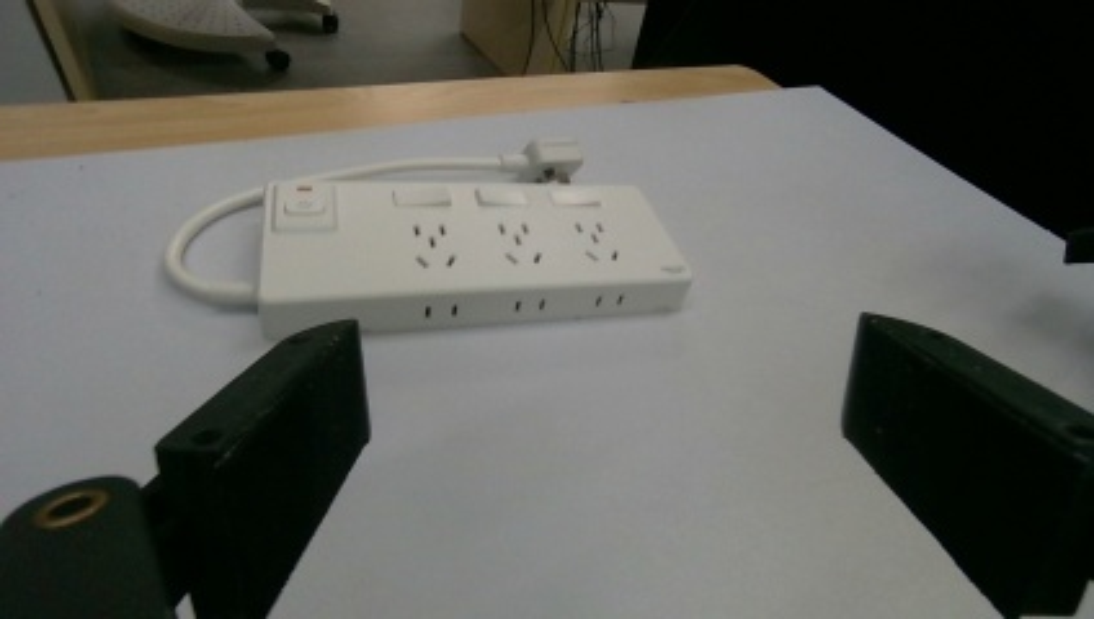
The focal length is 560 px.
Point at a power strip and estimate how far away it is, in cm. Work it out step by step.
Pixel: (403, 256)
Edge pixels: (261, 260), (668, 238)
Span in pixels = √((668 − 261)² + (260 − 238)²) = 408 px
Actual span ≈ 21.1 cm
Distance = focal length × actual span / span in pixels = 560 × 21.1 / 408 = 29.0 cm
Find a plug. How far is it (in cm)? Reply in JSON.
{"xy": [556, 158], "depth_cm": 34.4}
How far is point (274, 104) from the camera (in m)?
0.414
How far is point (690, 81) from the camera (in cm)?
62.4
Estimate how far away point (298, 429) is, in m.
0.075
